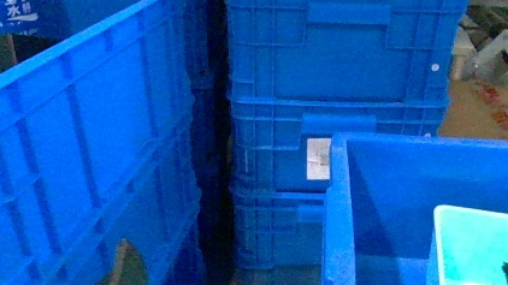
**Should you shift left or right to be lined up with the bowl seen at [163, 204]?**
I don't see a bowl.

